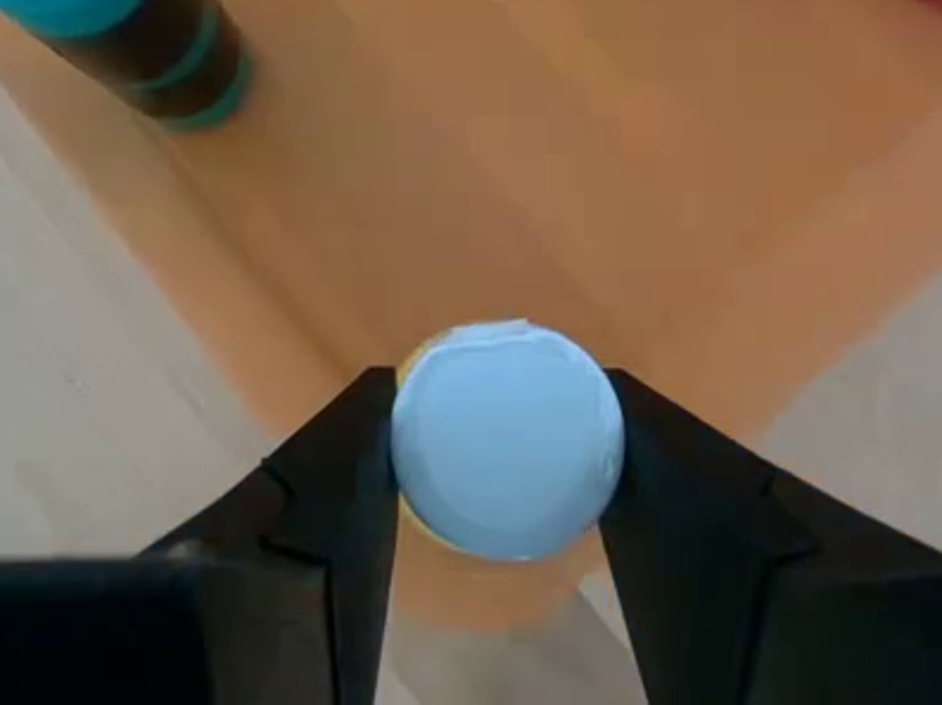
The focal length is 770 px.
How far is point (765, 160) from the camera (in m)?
0.196
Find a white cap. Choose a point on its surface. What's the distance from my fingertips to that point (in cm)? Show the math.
Where the fingertips would meet: at (503, 403), depth ≈ 10.9 cm
White cap: at (508, 440), depth ≈ 8.6 cm
Forward = object depth − fingertip depth = 8.6 − 10.9 = -2.3 cm
Right of the fingertips ≈ -0.1 cm
Down from the fingertips ≈ 0.0 cm
Straight-line distance = √(forward² + right² + down²) = √((-2.3)² + (-0.1)² + 0.0²) = 2.3 cm
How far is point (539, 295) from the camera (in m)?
0.195
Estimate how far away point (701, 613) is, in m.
0.070
